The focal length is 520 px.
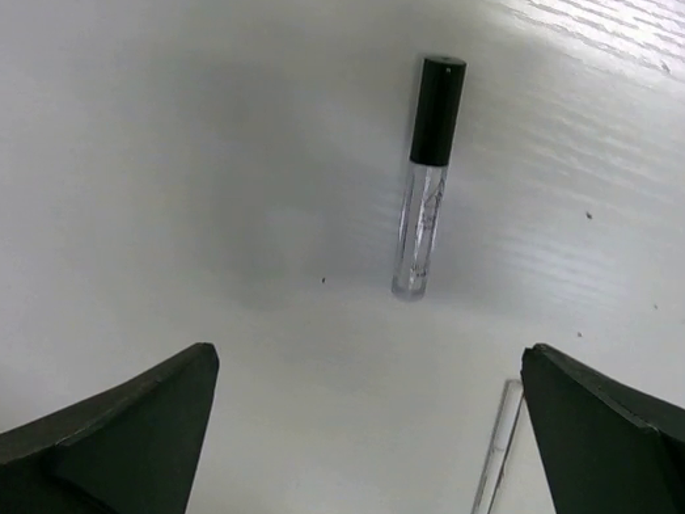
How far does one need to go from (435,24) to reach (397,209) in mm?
66

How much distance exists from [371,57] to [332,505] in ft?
0.808

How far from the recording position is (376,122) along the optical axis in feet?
0.602

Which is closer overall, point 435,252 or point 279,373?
point 435,252

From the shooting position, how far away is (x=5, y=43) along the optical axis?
19.5 cm

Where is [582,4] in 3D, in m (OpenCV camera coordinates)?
(0.073, -0.077, 0.154)

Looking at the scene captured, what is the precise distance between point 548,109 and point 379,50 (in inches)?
2.36

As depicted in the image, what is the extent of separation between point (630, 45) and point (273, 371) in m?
0.199

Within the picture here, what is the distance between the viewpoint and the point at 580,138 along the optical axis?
6.80 inches

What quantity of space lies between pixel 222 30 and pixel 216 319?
124 mm

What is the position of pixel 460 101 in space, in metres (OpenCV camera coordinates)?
(0.040, -0.053, 0.174)

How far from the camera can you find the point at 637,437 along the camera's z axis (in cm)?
8.0

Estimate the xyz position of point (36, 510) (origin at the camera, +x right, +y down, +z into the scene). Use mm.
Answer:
(-41, 34, 71)

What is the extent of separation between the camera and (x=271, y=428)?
27.2 centimetres

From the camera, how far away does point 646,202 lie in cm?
17.9

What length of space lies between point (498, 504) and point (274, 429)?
5.09 inches

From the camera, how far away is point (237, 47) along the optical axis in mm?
180

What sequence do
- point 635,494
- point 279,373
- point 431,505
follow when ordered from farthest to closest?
point 431,505 > point 279,373 > point 635,494

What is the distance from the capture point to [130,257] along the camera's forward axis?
233 millimetres

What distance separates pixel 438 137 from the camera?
17.1 centimetres

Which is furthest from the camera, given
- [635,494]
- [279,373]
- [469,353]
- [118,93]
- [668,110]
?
[279,373]

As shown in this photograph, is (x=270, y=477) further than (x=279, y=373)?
Yes

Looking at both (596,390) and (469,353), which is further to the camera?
(469,353)
